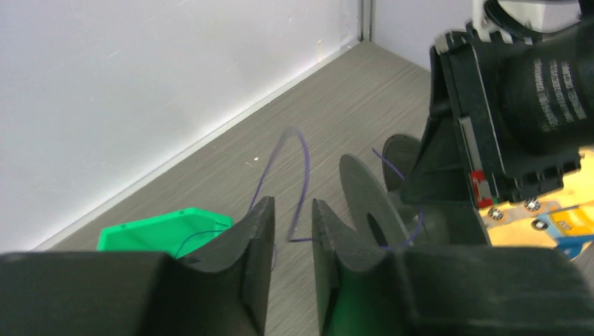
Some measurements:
the green bin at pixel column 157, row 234 depth = 0.456 metres
side shift to align with the green bin = Left 0.208 metres
